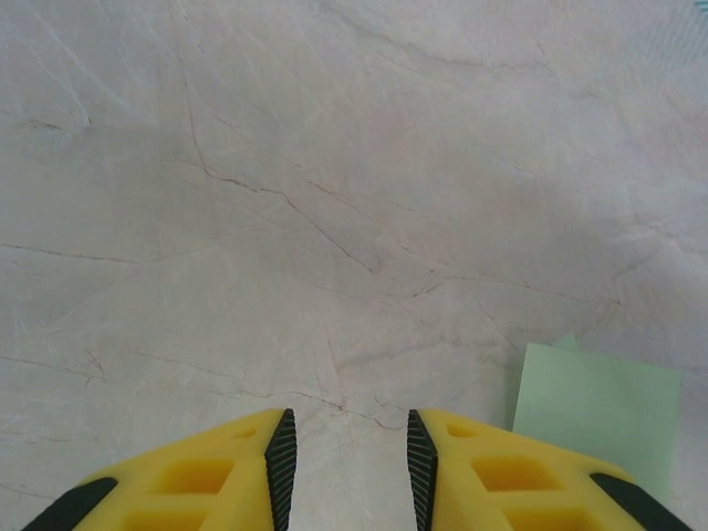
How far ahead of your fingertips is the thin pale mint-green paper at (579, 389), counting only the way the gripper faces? 0.135 m
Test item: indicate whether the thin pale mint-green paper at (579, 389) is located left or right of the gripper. Right
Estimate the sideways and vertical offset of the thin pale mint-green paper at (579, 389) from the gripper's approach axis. 0.141 m to the right and 0.110 m down
